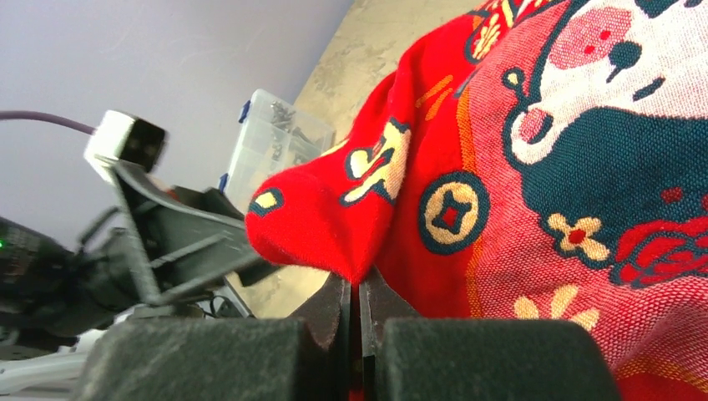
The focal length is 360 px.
<question>Estimate the distance from the camera to the surface at (678, 285).
1) 26 centimetres
2) 10 centimetres
3) 16 centimetres</question>
<answer>2</answer>
<question>Looking at this photo, what's the depth of the surface at (615, 334)?
1) 7 centimetres
2) 10 centimetres</question>
<answer>2</answer>
<question>Need to know how much deeper the surface at (648, 50) is than the surface at (615, 340).
1) 5 centimetres
2) 3 centimetres</question>
<answer>2</answer>
<question>Checking: how far is the surface at (648, 50) from the surface at (615, 340)?
1) 10 centimetres
2) 5 centimetres
3) 41 centimetres
4) 20 centimetres</question>
<answer>1</answer>
<question>Along the viewing direction, how far away is the surface at (523, 59)?
1) 25 centimetres
2) 39 centimetres
3) 16 centimetres
4) 10 centimetres</question>
<answer>3</answer>
<question>How far away from the viewer does the surface at (537, 210) sit?
1) 14 centimetres
2) 40 centimetres
3) 20 centimetres
4) 28 centimetres</question>
<answer>1</answer>
